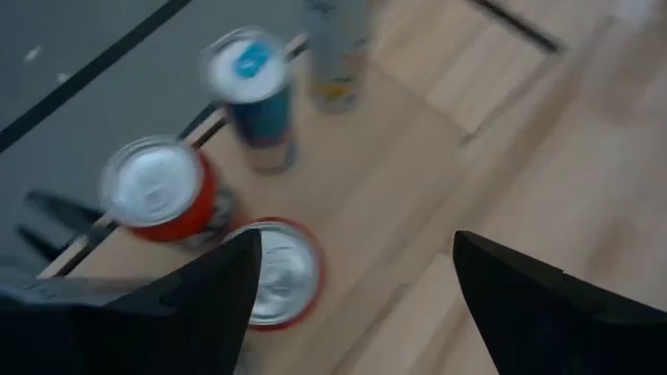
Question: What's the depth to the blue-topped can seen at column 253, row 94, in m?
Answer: approximately 0.197 metres

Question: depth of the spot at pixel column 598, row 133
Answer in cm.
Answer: approximately 40.6 centimetres

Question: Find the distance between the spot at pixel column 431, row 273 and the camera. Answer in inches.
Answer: approximately 13.7 inches

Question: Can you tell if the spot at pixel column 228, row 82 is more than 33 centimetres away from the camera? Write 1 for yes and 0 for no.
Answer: 0

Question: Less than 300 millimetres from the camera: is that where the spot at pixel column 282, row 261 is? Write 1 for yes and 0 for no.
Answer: 1

